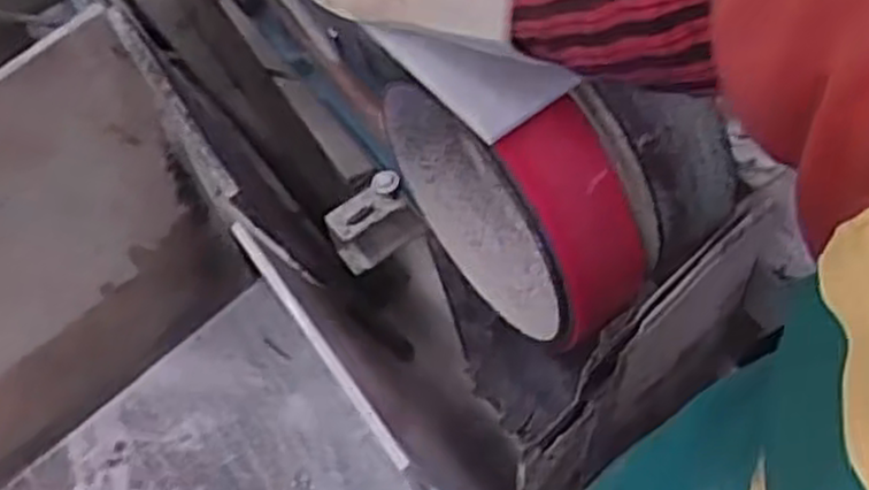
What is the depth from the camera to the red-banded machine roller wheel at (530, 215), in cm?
79.0
